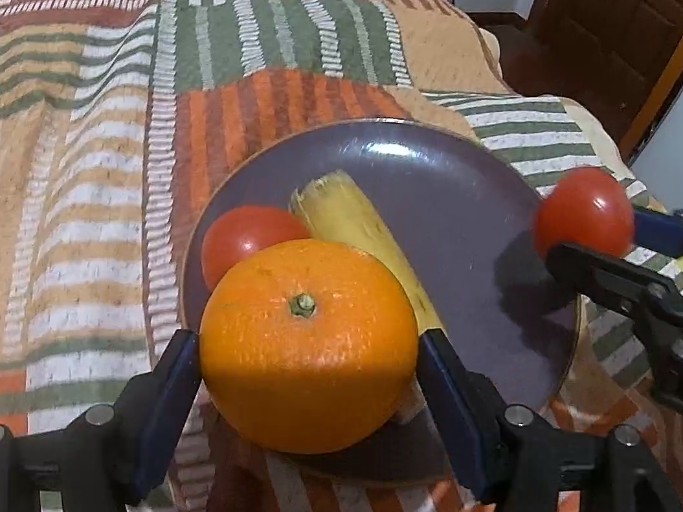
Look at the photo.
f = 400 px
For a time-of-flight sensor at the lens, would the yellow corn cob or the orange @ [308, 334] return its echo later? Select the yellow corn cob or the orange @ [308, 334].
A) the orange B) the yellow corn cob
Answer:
B
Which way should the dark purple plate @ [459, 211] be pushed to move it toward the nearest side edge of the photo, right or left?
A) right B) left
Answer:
A
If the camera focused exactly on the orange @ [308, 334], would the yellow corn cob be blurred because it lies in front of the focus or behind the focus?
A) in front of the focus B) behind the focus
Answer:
B
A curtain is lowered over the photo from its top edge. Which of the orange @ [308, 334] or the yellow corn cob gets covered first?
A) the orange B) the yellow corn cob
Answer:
B
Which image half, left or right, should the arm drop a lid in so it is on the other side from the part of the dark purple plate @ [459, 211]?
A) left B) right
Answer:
A
